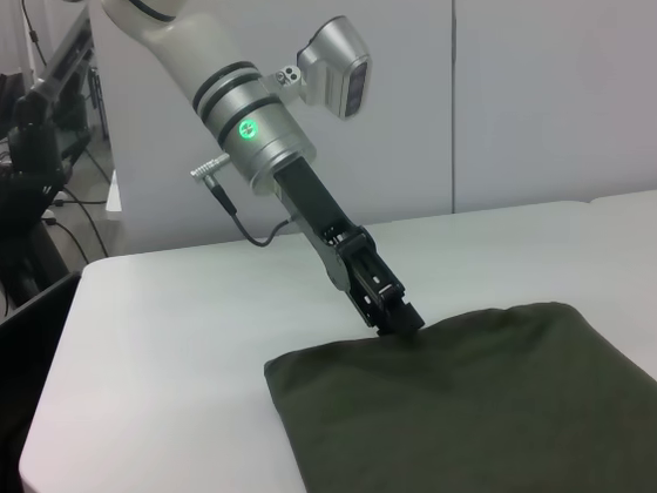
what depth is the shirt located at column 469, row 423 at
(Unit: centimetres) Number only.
43.8
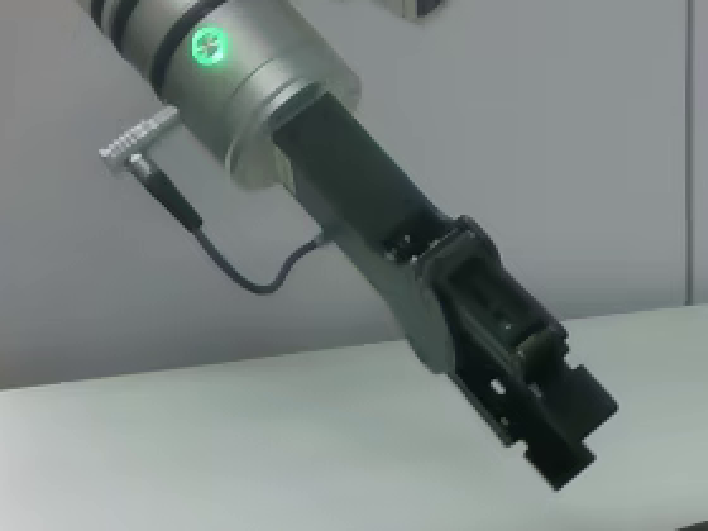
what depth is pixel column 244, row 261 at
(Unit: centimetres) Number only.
83.9
